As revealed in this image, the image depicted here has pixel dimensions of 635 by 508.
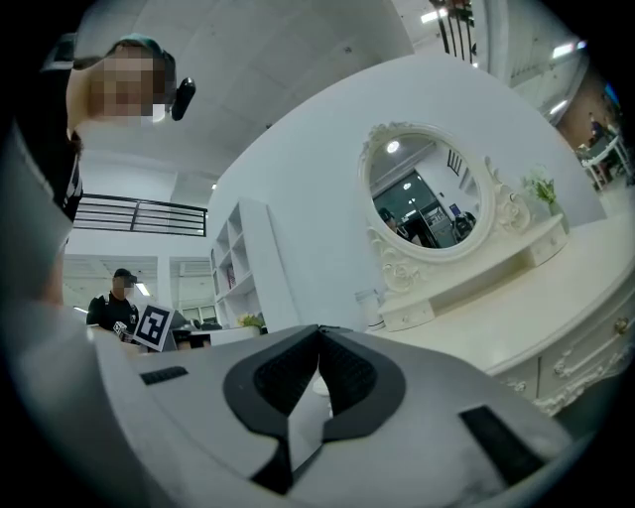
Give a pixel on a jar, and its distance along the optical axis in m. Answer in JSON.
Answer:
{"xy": [369, 307], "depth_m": 0.594}

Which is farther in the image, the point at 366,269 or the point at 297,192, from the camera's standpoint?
the point at 297,192

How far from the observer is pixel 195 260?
2.575m

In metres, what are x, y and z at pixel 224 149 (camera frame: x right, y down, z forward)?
(-2.914, -3.219, 3.715)

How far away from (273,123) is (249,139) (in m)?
0.884

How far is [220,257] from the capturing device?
1.446 m

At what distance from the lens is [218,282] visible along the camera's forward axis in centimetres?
136.3

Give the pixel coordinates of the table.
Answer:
(556, 283)

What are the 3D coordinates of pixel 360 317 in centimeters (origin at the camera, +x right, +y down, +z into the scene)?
(22.4, 34.0, 72.7)

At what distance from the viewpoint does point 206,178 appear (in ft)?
13.098

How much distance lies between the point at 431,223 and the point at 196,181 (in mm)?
5956

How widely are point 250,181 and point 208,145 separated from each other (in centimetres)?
391.4

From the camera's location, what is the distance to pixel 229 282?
54.57 inches

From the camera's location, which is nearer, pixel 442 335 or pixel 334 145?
pixel 442 335

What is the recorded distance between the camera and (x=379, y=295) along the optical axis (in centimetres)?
67.5

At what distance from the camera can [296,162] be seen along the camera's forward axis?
108.1 centimetres

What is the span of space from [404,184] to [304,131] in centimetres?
97.2

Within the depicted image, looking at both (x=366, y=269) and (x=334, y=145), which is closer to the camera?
(x=366, y=269)

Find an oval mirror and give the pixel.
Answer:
[427,203]

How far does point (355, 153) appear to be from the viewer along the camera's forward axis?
2.510 feet
